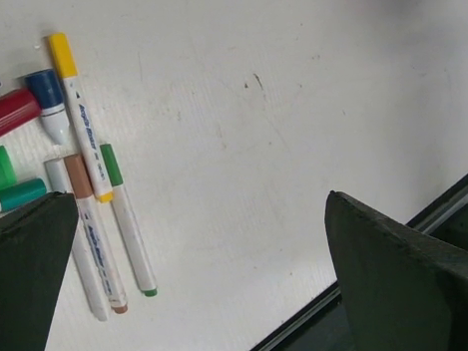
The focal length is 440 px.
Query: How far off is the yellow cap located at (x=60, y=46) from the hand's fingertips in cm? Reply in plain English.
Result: The separation between the fingertips and the yellow cap located at (x=60, y=46) measures 19.3 centimetres.
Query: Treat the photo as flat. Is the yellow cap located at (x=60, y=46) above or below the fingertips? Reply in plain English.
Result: The yellow cap located at (x=60, y=46) appears above the fingertips in the photo.
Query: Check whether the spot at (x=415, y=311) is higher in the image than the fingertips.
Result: No.
